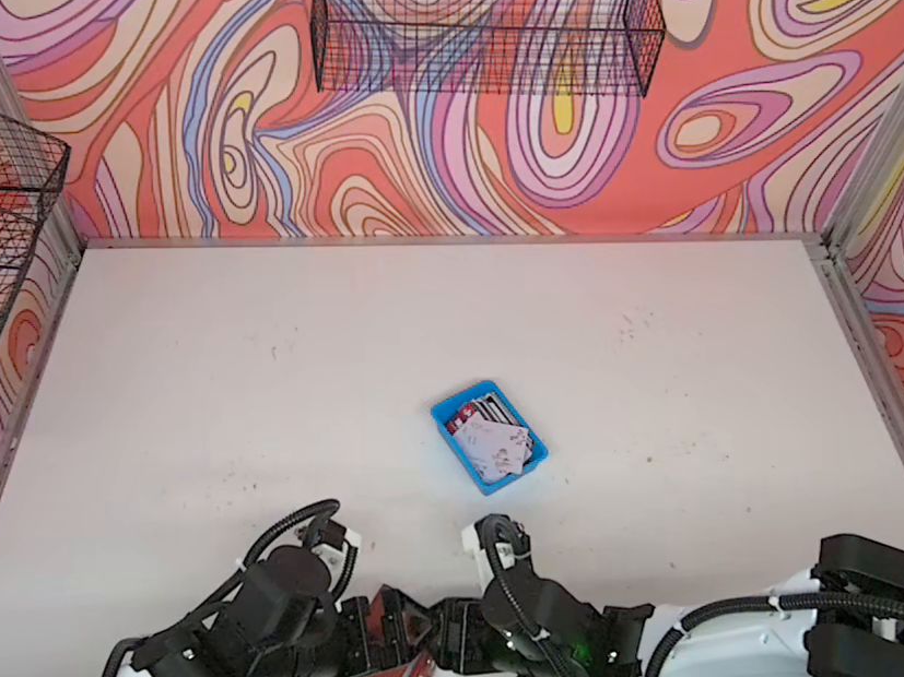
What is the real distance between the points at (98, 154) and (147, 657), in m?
0.790
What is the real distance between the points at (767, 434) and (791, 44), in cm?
51.0
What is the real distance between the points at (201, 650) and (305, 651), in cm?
9.8
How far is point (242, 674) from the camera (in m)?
0.631
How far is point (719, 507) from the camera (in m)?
0.955
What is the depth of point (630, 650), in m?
0.643
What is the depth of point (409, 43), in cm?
104.4
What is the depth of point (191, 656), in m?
0.617
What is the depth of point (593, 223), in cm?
126.9
